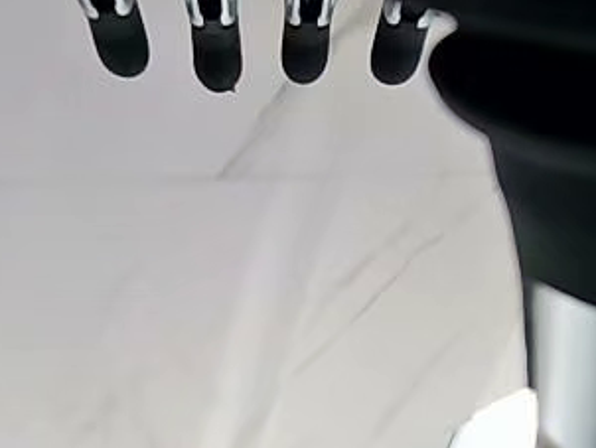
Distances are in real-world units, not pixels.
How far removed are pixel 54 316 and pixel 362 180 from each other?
0.465m

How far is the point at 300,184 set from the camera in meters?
0.846

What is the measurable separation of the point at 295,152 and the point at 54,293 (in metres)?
0.338

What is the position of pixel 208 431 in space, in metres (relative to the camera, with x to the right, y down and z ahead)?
(-0.140, 0.324, 0.978)

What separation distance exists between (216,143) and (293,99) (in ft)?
0.381

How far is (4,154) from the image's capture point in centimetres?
57.4

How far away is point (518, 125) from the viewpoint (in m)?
0.053

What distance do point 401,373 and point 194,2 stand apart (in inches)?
48.10

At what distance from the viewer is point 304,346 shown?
1.036m

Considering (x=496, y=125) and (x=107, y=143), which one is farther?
(x=107, y=143)

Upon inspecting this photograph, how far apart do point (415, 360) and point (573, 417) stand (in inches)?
50.71

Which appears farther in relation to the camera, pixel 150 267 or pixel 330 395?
pixel 330 395

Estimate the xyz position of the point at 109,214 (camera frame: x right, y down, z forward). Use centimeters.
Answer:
(-20.6, -1.1, 67.6)

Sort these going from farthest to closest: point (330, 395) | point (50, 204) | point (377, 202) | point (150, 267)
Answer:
point (330, 395)
point (377, 202)
point (150, 267)
point (50, 204)

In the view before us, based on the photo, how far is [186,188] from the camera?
72.4 cm

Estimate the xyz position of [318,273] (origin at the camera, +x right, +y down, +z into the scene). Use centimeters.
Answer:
(3.3, 7.7, 96.4)

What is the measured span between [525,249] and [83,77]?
1.925 feet

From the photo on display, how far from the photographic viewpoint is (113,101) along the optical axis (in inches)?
24.18

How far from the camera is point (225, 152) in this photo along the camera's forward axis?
736 millimetres

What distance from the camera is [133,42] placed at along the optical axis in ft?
0.569

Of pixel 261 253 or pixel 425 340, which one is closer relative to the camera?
pixel 261 253

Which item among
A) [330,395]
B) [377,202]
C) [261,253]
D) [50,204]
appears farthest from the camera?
[330,395]

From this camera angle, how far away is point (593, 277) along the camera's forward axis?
0.186 feet
